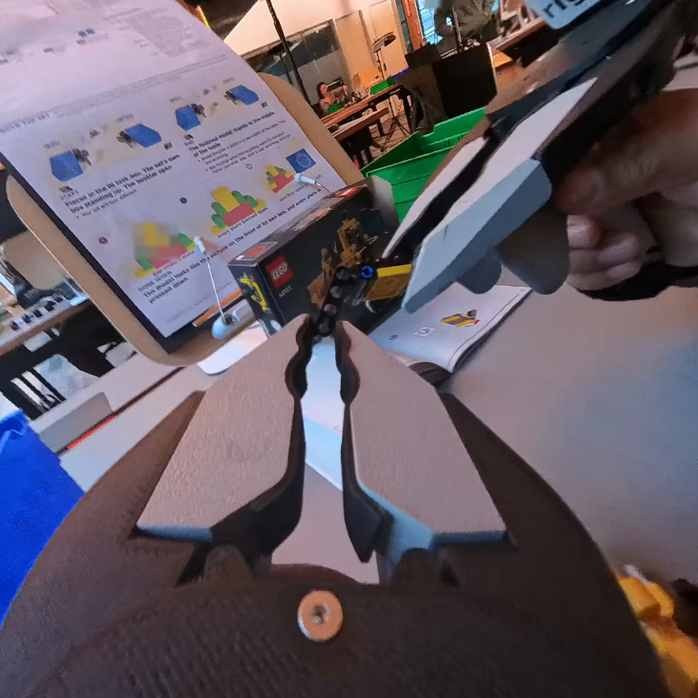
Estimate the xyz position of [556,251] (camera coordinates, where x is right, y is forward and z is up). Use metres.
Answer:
(0.084, 0.160, 0.040)

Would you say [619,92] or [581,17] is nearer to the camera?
[619,92]

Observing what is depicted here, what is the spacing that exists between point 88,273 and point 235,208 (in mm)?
155

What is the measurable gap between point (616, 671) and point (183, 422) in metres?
0.084

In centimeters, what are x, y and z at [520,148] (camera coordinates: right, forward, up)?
(6.1, 14.1, 7.2)

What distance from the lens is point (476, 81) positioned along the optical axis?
2779 millimetres

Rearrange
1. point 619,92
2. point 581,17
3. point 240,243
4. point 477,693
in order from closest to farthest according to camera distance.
point 477,693 < point 619,92 < point 581,17 < point 240,243

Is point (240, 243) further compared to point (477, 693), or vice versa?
point (240, 243)

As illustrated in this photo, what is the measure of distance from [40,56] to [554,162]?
497 mm

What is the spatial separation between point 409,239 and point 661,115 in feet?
0.334

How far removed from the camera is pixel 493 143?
18.2 centimetres

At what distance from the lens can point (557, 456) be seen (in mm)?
203

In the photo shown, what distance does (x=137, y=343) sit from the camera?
0.316 m

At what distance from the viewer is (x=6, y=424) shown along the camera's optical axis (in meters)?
0.258

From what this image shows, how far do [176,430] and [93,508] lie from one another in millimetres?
21

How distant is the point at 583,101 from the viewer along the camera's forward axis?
0.132 meters

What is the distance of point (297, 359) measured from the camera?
10.6 cm

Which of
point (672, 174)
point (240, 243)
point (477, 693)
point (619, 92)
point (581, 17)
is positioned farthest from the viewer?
point (240, 243)

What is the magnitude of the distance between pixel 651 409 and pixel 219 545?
9.11 inches

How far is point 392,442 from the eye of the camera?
81 millimetres

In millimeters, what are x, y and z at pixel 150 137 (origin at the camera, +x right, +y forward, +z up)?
(-202, 363, 212)

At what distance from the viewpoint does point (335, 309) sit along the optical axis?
139 mm
